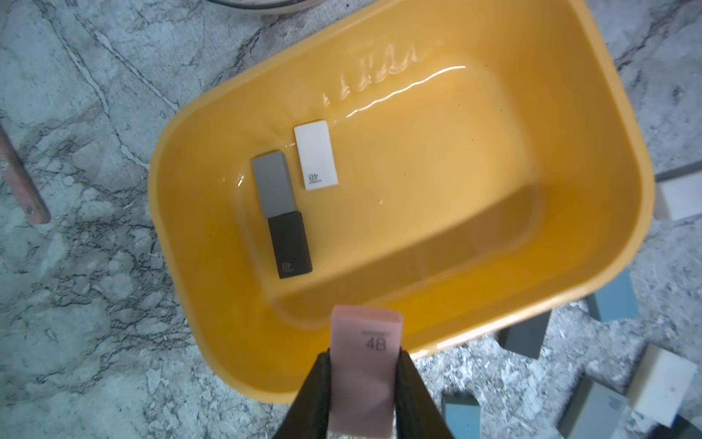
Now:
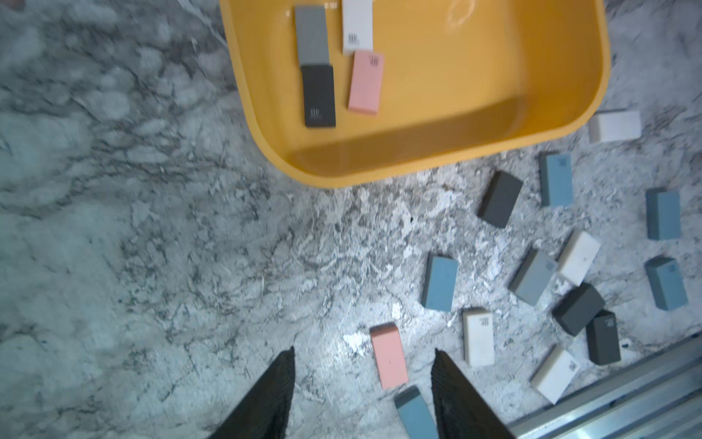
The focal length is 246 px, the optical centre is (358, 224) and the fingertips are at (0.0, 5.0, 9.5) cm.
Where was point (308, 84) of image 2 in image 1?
[276, 238]
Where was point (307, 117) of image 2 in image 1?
[280, 271]
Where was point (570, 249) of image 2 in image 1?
[646, 377]
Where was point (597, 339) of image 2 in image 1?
out of view
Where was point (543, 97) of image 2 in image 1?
[564, 193]
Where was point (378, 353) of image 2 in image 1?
out of view
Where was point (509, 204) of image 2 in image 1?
[539, 328]
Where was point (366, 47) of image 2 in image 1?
[331, 182]
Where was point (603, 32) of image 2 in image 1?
[633, 133]
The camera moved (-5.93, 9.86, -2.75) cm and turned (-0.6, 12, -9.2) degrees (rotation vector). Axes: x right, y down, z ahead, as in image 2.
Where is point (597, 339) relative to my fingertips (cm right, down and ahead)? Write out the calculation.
Same point in image 1: out of view, so can't triangulate
Depth ≈ 23.1 cm
Right of the camera ≈ 22.5 cm
Down from the camera ≈ 10.2 cm
Offset = (right, down, depth) − fingertips = (22.5, 10.2, 23.1) − (0.0, 5.0, 9.5) = (22.5, 5.2, 13.6) cm
Between the fingers? no
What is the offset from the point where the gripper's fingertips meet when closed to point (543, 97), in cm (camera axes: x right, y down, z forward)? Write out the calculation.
Same point in image 1: (564, 193)
Lens distortion: small
Without the rotation = (564, 193) rotated by (0.6, -12, 9.2) degrees = (491, 220)
Parallax in y = 220 − 97 = 123 px
Pixels from centre = 220 − 224 = -4 px
Depth = (focal length × move down − pixels from centre × move ahead) / parallax = (246 × 9.86 − (-4) × (-2.75)) / 123 = (2425.56 − 11) / 123 = 2414.56 / 123 = 19.6 cm
Right of the camera ≈ 14.8 cm
Down from the camera ≈ -9.6 cm
Offset = (right, down, depth) − fingertips = (14.8, -9.6, 19.6) − (0.0, 5.0, 9.5) = (14.8, -14.6, 10.1) cm
Between the fingers? no
